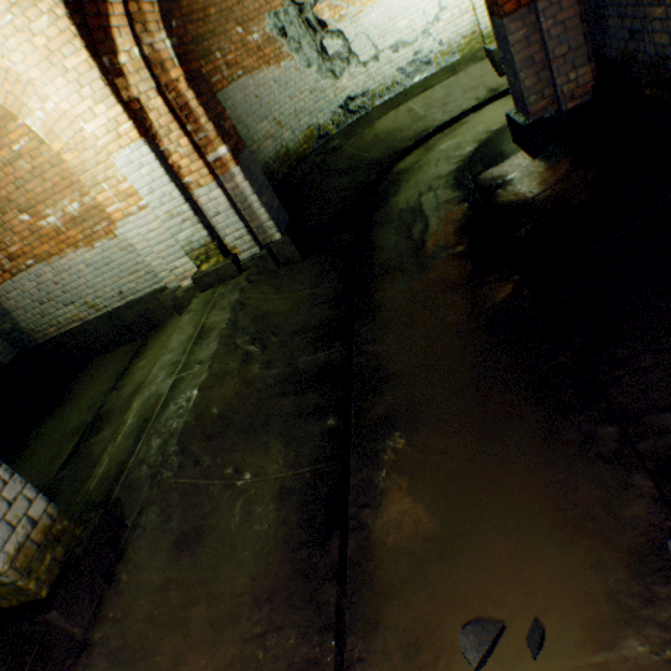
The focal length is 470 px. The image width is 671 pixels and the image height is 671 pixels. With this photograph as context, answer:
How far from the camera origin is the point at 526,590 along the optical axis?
2249 millimetres

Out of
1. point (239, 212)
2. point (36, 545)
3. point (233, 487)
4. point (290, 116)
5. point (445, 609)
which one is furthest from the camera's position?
point (290, 116)

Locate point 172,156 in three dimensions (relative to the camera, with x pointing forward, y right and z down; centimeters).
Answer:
(528, -185, -206)

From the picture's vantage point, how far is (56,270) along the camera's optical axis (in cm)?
678

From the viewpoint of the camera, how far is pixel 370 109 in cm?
912

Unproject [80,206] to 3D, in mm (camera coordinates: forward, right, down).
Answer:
(6176, -3358, -1726)

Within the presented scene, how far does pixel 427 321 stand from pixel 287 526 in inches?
81.2

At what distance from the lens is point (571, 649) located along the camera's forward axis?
2013mm

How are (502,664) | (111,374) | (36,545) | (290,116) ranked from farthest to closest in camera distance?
(290,116) → (111,374) → (36,545) → (502,664)

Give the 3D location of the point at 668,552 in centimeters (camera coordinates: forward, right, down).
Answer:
(208, 145, 93)

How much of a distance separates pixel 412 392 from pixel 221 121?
13.1 feet

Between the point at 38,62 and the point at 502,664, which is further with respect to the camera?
the point at 38,62

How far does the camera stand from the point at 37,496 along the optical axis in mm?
2827

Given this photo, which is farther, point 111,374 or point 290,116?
point 290,116

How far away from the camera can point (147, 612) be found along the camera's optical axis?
109 inches

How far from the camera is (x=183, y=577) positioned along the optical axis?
2.91 meters

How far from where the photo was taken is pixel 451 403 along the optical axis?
3.31 metres

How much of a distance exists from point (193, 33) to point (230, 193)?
285cm

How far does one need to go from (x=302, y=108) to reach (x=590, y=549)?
27.1ft

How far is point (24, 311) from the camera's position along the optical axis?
7.24m

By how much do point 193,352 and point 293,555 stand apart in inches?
101

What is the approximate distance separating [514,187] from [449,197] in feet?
3.50

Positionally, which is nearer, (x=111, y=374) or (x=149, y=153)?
(x=149, y=153)
